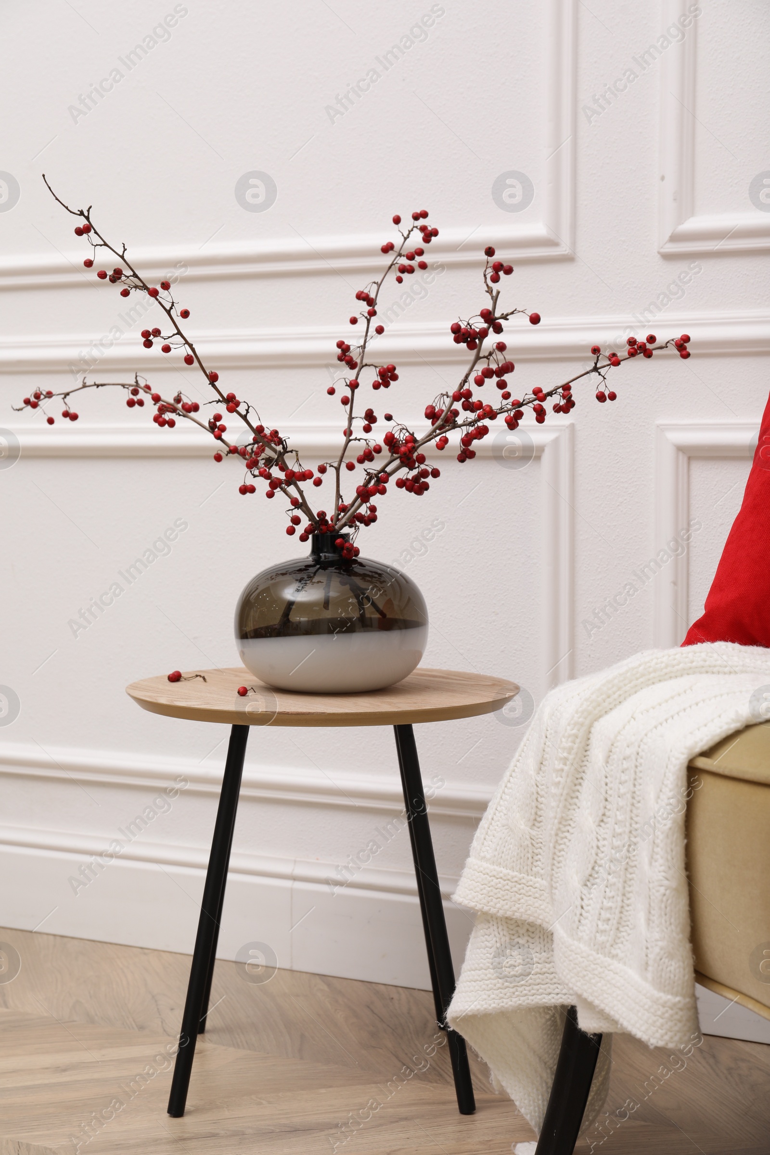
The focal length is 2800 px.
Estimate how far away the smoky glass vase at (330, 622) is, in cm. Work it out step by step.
Edges: (235, 612), (428, 613)
Actual size ~ 19.4 cm
Size in the image = sqrt((428 - 235)**2 + (613 - 612)**2) = 193 px
Distance = focal length * actual size / size in the image = 2800 * 19.4 / 193 = 281.5 cm
